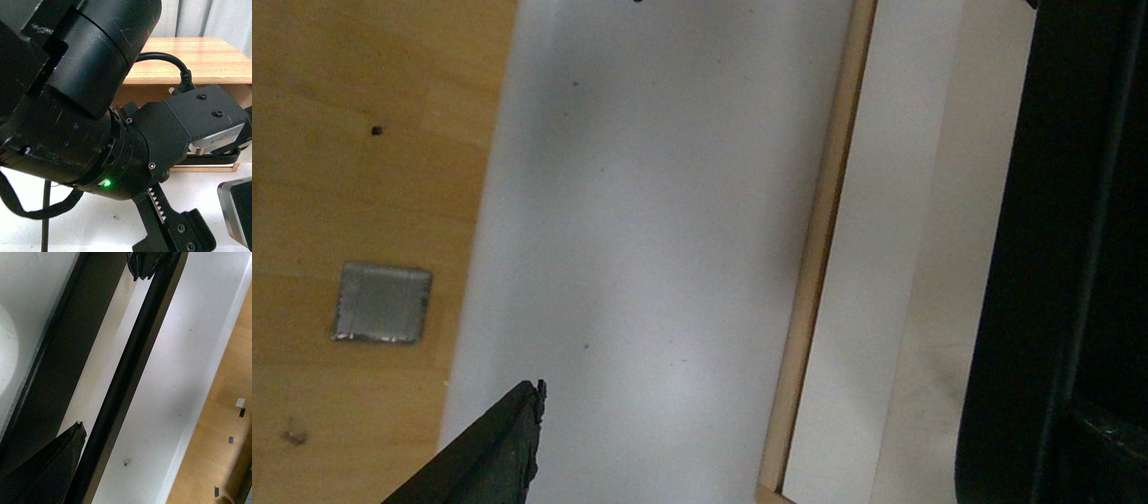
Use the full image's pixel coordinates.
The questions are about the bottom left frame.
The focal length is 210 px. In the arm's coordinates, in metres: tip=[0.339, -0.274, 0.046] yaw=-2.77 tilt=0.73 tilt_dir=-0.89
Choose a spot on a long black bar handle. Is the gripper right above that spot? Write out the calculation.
Long black bar handle: at (119, 383)
Going straight down, the gripper lands at: (185, 420)
Gap right in the image ≈ -0.016 m
Gap up in the image ≈ 0.017 m
Image right, in the arm's axes = (cos(yaw), sin(yaw)) = (cos(-2.77), sin(-2.77)) = (-0.932, -0.363)
Image up, in the arm's axes = (-sin(yaw), cos(yaw)) = (0.363, -0.932)
Move = gap right × image right + gap up × image up = -0.016 × (-0.932, -0.363) + 0.017 × (0.363, -0.932) = (0.021, -0.010) m
New position = tip + move = (0.339, -0.274) + (0.021, -0.010) = (0.360, -0.284) m
Distance to move = √(0.021² + (-0.010)²) = 0.023 m
Lined up (within 0.02 m)? 0.023 ≥ 0.02, so no
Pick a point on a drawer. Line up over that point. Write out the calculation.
Drawer: at (183, 383)
Going straight down, the gripper lands at: (185, 420)
Gap right in the image ≈ -0.003 m
Gap up in the image ≈ 0.043 m
Image right, in the arm's axes = (cos(yaw), sin(yaw)) = (cos(-2.77), sin(-2.77)) = (-0.932, -0.363)
Image up, in the arm's axes = (-sin(yaw), cos(yaw)) = (0.363, -0.932)
Move = gap right × image right + gap up × image up = -0.003 × (-0.932, -0.363) + 0.043 × (0.363, -0.932) = (0.018, -0.039) m
New position = tip + move = (0.339, -0.274) + (0.018, -0.039) = (0.357, -0.313) m
Distance to move = √(0.018² + (-0.039)²) = 0.043 m
Lined up to begin with (within 0.02 m)? 0.043 ≥ 0.02, so no
